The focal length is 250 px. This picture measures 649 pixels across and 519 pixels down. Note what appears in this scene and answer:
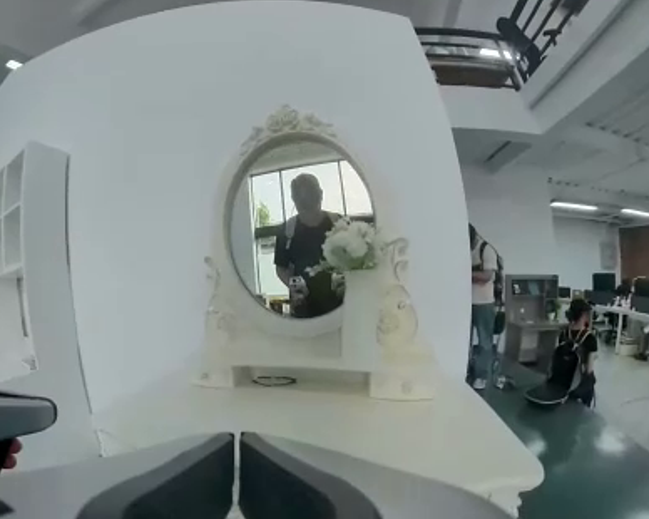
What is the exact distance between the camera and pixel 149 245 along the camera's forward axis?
0.784 meters

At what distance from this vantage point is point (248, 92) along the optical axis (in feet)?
2.562

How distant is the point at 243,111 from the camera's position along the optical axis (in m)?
0.778

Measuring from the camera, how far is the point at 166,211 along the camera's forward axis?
786 mm

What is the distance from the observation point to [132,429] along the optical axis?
13.81 inches

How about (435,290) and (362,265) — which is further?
(435,290)

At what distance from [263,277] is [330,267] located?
0.204 m

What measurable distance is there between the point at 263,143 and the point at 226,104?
228mm

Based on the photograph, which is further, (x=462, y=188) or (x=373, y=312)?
(x=462, y=188)

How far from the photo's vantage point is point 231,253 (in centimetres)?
76.3

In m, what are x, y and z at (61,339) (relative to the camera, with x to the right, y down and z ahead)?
(-1.210, 0.326, 0.714)

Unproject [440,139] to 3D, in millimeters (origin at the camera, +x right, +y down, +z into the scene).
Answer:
(352, -353, 753)

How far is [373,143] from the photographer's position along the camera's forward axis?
2.448 feet

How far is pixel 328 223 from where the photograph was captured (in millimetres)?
760

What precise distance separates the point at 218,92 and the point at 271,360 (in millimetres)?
923

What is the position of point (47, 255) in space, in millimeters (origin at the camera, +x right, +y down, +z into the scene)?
(-1229, -94, 716)

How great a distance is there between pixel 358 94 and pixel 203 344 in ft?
3.086

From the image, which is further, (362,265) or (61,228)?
(61,228)

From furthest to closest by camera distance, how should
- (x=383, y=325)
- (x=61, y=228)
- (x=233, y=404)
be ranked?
(x=61, y=228)
(x=383, y=325)
(x=233, y=404)

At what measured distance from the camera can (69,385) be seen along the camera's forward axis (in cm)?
70.4

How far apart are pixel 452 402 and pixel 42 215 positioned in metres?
1.697

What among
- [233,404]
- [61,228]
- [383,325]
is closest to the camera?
[233,404]

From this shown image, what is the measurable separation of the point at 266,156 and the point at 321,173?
0.182 m
